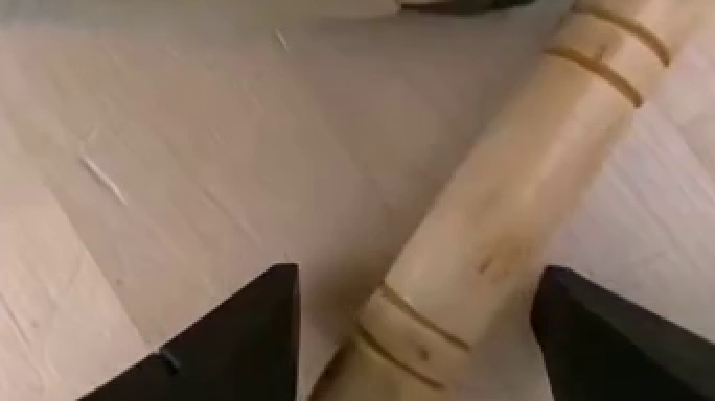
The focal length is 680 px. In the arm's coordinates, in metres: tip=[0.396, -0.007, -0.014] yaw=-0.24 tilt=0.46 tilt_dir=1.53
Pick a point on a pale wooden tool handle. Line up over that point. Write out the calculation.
Pale wooden tool handle: at (467, 262)
Going straight down, the gripper lands at: (430, 299)
Error right in the image ≈ 0.006 m
Error up in the image ≈ 0.007 m
Image right, in the arm's axes = (cos(yaw), sin(yaw)) = (cos(-0.24), sin(-0.24)) = (0.971, -0.238)
Image up, in the arm's axes = (-sin(yaw), cos(yaw)) = (0.238, 0.971)
Move = error right * image right + error up * image up = 0.006 * (0.971, -0.238) + 0.007 * (0.238, 0.971) = (0.007, 0.005) m
New position = tip + move = (0.396, -0.007) + (0.007, 0.005) = (0.403, -0.002) m
Distance to move = sqrt(0.007^2 + 0.005^2) = 0.009 m
Lined up already (within 0.02 m)? 0.009 < 0.02, so yes
